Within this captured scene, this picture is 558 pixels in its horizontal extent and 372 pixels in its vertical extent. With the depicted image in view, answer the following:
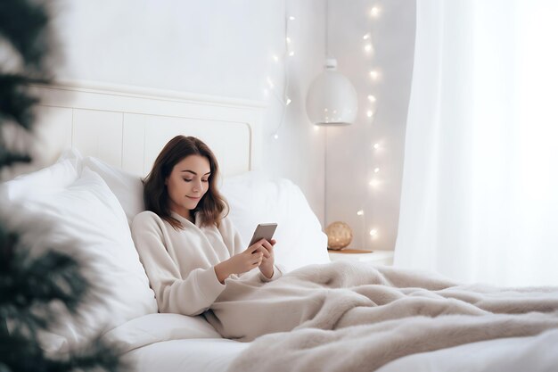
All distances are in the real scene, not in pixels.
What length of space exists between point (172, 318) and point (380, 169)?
1805 mm

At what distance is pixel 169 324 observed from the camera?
5.08 feet

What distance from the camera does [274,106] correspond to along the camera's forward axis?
10.1ft

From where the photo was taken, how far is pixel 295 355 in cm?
118

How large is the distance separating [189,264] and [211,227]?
0.20m

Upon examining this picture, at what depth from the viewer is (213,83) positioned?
2.73m

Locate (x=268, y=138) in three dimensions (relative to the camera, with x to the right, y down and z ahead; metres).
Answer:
(-0.05, -0.23, 3.04)

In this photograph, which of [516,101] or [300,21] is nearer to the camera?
[516,101]

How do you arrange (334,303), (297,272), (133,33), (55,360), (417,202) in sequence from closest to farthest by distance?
(55,360), (334,303), (297,272), (133,33), (417,202)

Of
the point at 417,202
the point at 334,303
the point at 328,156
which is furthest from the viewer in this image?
the point at 328,156

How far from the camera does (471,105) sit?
107 inches

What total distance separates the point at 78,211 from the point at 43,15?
4.45ft

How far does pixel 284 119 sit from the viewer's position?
3.14 metres

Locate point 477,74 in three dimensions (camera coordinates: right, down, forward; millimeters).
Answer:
(867, -487, 2707)

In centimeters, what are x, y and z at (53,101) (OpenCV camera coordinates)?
(-14, -5, 38)

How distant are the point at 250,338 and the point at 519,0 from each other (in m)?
1.86

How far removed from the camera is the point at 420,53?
2.89 meters

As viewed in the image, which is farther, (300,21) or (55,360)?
(300,21)

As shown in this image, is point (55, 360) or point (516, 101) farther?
point (516, 101)

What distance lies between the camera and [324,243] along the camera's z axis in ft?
8.33

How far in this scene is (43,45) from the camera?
0.34m

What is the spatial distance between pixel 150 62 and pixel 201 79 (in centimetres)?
28

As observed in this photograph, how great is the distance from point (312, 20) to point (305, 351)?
2468 mm
